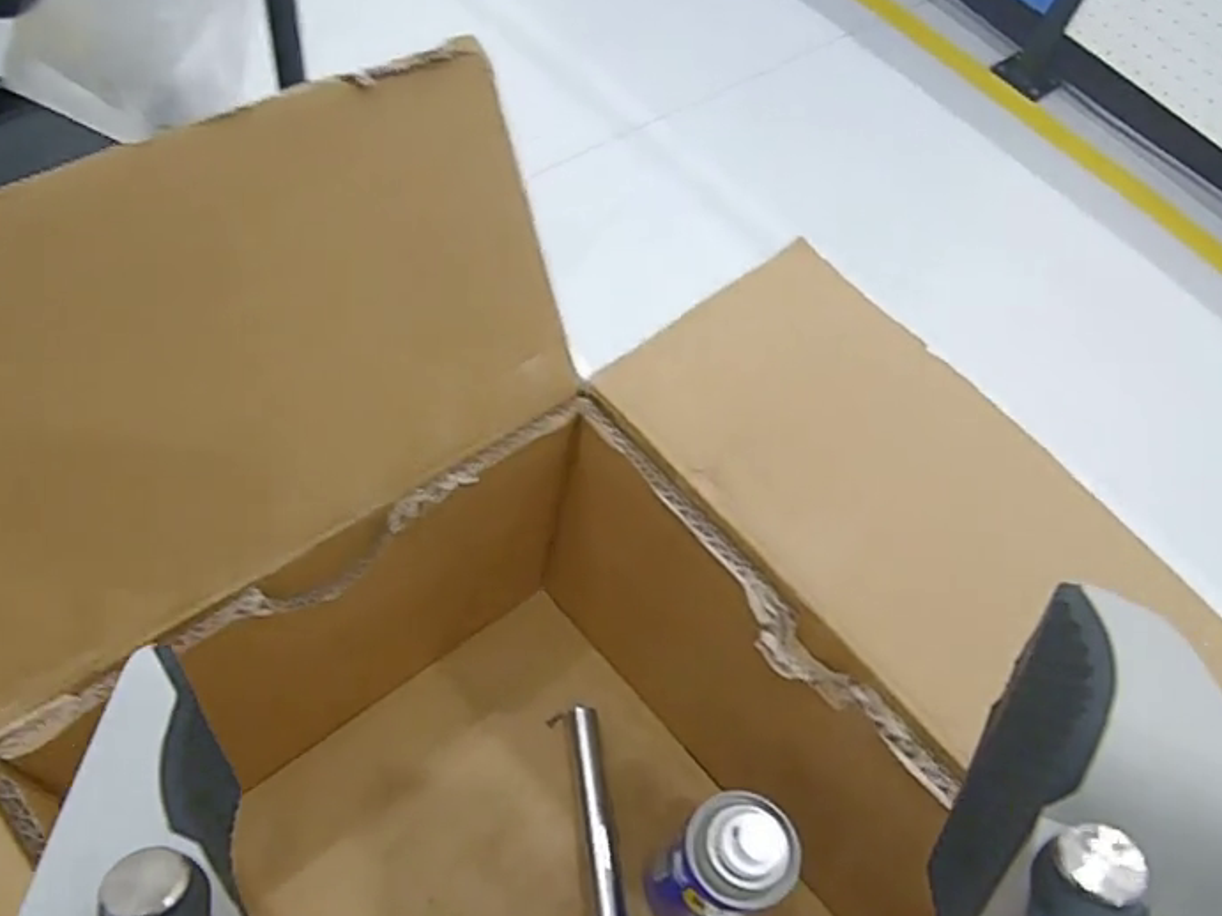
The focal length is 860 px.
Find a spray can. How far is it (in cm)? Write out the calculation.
Position in the image: (733, 862)
Edges: (694, 812), (745, 914)
Size in pixels = √((745 - 694)² + (914 - 812)²) = 114 px
Physical size ≈ 4.0 cm
Distance from the camera = focal length · physical size / size in pixels = 860 · 4.0 / 114 = 30.2 cm
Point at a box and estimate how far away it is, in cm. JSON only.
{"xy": [246, 388], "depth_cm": 25.1}
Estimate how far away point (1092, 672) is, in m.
0.087
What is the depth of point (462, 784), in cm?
40.3
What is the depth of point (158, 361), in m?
0.233
